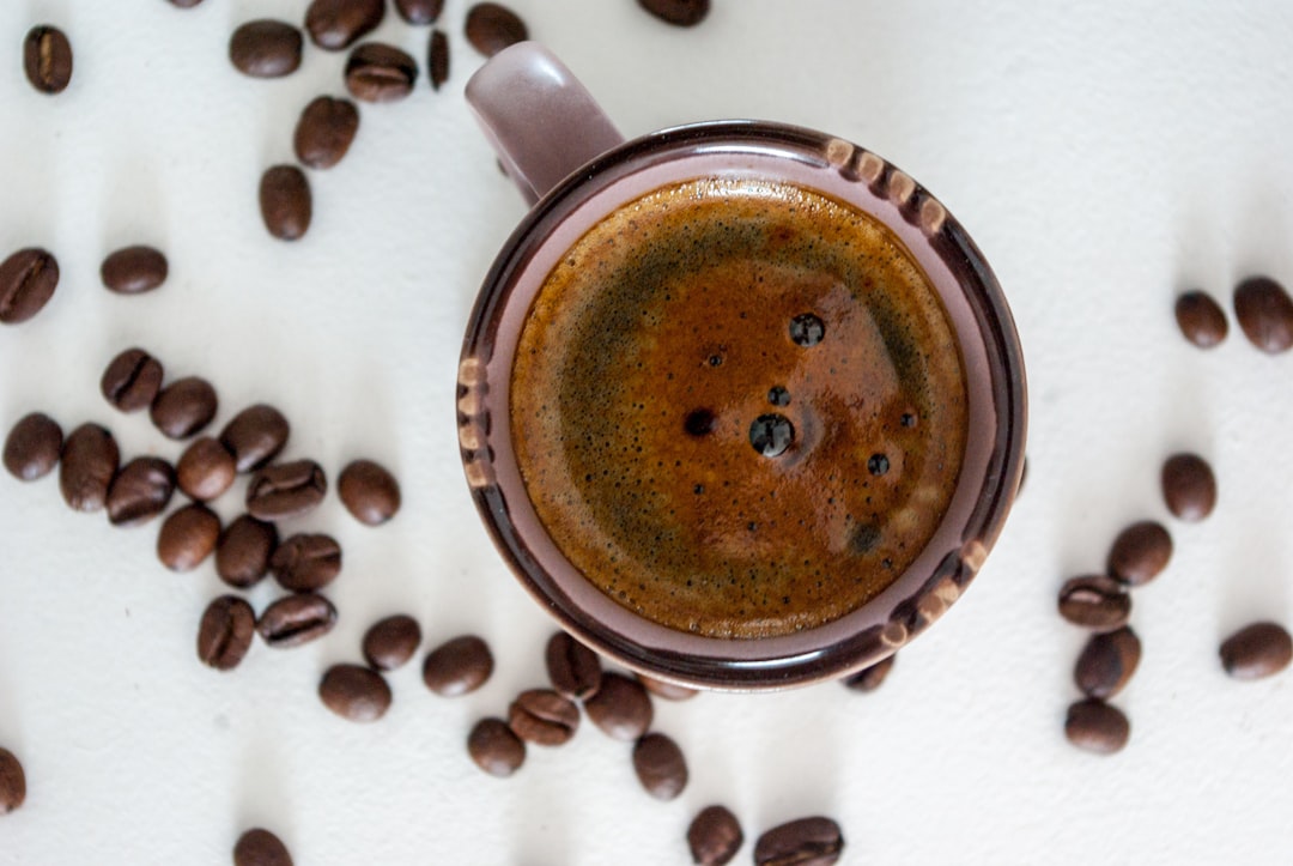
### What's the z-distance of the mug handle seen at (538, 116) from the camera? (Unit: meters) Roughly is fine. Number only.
0.24

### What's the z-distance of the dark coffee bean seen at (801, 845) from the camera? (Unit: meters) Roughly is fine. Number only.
0.28

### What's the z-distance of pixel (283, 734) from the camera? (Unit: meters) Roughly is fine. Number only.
0.28

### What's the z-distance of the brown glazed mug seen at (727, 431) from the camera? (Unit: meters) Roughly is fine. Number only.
0.25

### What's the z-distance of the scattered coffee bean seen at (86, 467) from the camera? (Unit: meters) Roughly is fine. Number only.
0.28

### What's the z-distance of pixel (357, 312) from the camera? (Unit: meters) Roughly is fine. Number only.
0.28

